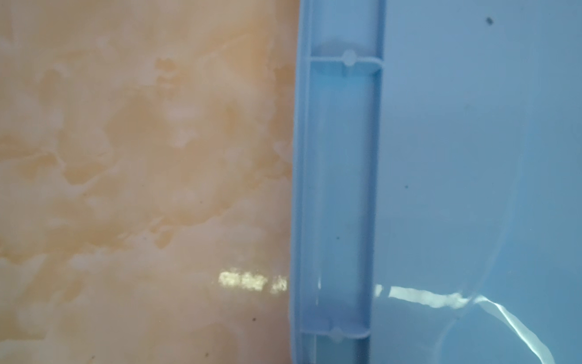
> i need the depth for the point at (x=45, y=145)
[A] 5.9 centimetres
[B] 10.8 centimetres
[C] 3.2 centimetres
[B] 10.8 centimetres
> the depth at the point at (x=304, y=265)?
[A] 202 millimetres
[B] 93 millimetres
[B] 93 millimetres
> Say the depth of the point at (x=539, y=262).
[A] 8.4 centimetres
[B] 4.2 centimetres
[A] 8.4 centimetres
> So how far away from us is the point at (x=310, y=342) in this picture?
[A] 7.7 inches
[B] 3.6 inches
[B] 3.6 inches
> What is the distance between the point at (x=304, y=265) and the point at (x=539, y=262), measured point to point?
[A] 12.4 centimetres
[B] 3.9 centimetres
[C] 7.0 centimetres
[C] 7.0 centimetres
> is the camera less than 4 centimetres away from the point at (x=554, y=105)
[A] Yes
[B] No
[B] No
